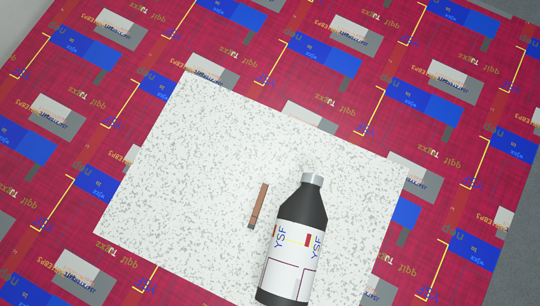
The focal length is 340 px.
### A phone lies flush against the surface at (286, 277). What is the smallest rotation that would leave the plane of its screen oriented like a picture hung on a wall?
84 deg

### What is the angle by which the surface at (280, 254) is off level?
31 deg

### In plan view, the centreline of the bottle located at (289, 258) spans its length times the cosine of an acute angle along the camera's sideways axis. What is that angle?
74 deg

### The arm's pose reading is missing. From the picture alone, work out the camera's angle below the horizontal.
76 deg

